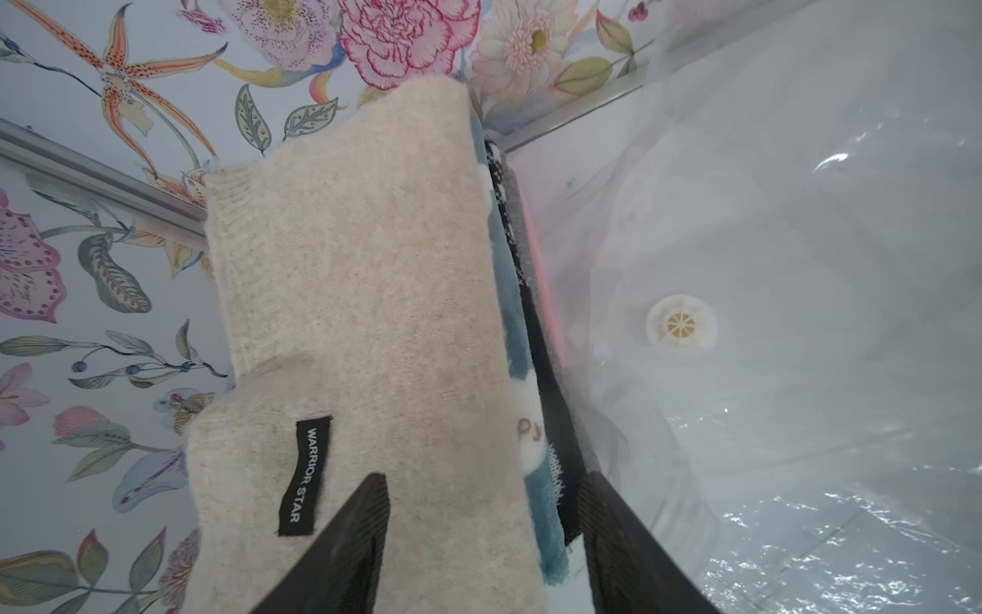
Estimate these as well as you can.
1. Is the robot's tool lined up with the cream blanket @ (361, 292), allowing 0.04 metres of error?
no
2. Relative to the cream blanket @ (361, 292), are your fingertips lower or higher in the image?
The fingertips are lower in the image.
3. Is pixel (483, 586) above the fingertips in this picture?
No.
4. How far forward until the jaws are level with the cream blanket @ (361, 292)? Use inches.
The cream blanket @ (361, 292) is 4.9 inches ahead.
